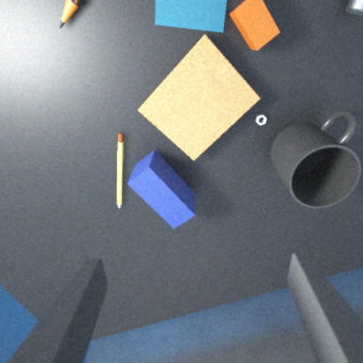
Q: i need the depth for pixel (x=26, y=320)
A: 164.5 cm
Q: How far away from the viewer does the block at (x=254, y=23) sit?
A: 28.7 cm
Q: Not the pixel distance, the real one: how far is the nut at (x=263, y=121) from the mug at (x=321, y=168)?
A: 11.8 cm
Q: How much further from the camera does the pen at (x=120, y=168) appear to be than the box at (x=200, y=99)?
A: 7.3 cm
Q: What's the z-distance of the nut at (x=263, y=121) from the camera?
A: 37.3 cm
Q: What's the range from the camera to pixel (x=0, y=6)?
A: 32.9 cm
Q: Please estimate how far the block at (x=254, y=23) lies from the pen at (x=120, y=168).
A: 26.3 cm
